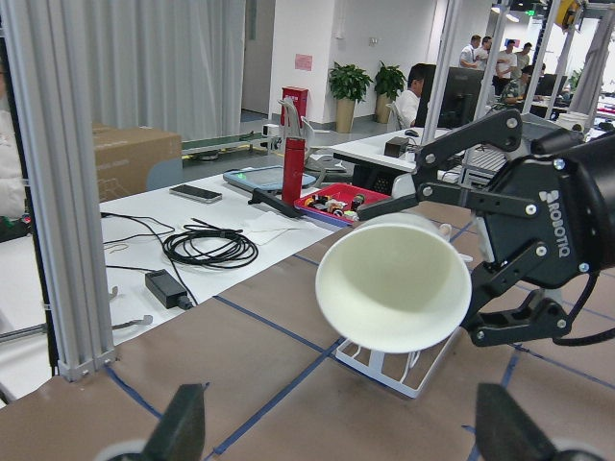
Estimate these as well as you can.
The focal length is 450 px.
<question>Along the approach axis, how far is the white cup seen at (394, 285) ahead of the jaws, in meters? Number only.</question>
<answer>0.150</answer>
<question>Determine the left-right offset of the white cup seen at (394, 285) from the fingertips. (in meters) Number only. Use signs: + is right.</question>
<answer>0.045</answer>
